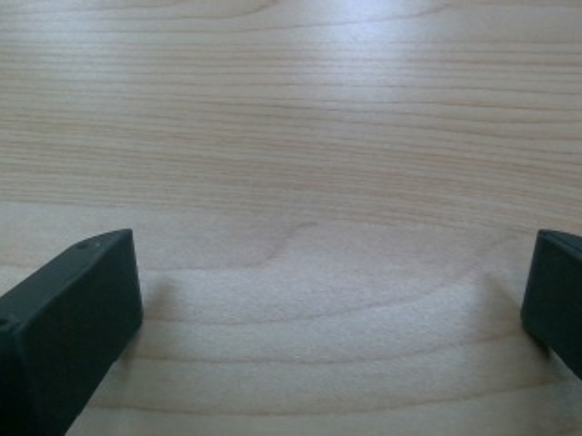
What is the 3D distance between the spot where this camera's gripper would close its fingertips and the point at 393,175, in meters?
0.03

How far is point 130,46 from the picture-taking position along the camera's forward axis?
0.460ft

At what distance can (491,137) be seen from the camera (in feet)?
0.39

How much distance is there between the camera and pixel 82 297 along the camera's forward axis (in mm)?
66

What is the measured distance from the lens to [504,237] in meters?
0.10

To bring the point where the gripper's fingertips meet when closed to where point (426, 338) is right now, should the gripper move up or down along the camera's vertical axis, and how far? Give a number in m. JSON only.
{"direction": "down", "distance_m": 0.022}

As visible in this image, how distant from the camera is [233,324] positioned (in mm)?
95

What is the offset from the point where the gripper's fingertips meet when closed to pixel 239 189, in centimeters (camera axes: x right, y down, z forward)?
(-2.5, -1.4, 0.0)

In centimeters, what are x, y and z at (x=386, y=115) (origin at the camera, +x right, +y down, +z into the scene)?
(3.0, -3.2, 12.4)

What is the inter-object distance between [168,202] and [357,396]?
0.07 m

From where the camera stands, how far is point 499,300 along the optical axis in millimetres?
96

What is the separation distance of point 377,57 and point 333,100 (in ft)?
0.08

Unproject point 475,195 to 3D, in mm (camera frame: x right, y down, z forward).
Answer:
(52, -6, 110)

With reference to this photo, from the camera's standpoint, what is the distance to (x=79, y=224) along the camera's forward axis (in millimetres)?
109

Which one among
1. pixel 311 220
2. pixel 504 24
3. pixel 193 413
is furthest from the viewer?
pixel 504 24

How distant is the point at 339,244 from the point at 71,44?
0.395 ft

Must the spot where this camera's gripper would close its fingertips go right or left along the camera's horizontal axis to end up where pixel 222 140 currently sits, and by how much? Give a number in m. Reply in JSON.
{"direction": "left", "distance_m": 0.031}

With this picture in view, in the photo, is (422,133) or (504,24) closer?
(422,133)

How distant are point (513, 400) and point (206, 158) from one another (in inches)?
3.91

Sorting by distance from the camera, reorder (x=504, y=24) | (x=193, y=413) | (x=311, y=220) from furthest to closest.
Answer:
(x=504, y=24) > (x=311, y=220) > (x=193, y=413)

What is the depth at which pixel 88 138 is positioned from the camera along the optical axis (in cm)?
12.2

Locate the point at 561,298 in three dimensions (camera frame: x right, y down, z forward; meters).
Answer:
(0.051, 0.015, 0.073)

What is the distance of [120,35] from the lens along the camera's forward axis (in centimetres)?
14.3

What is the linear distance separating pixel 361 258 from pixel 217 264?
0.04 meters

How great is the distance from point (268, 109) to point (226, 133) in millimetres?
16

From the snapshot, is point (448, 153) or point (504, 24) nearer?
point (448, 153)
